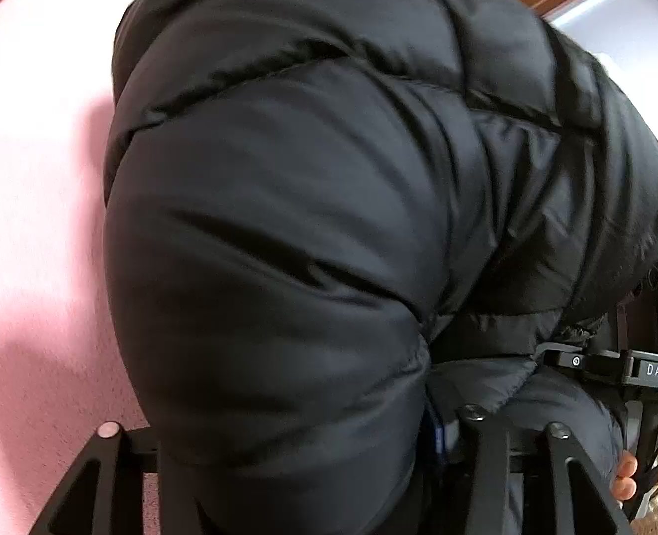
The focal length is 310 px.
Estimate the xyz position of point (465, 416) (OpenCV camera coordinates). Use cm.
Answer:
(3.8, 4.1, 7.2)

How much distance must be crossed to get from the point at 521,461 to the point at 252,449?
0.231 ft

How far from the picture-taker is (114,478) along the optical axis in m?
0.05

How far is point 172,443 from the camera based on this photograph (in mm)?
56

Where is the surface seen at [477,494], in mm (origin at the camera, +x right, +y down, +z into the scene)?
(31, 47, 46)

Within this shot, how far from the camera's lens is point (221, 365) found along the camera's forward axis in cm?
5.3

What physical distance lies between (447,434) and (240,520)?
0.182 ft

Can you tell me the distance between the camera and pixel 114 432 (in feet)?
0.20

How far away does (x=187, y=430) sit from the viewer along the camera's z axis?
5.5 cm

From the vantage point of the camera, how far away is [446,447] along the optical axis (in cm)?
6.5

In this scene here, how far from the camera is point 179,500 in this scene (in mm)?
46

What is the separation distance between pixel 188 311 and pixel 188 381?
0.01 metres

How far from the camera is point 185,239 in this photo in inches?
2.12

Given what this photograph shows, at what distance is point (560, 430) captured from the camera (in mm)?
59

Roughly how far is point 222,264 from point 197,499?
5.3 cm

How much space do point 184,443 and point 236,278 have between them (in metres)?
0.04

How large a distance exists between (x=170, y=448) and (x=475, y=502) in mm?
69

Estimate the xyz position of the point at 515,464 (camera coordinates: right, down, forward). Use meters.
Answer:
(0.051, 0.053, 0.059)
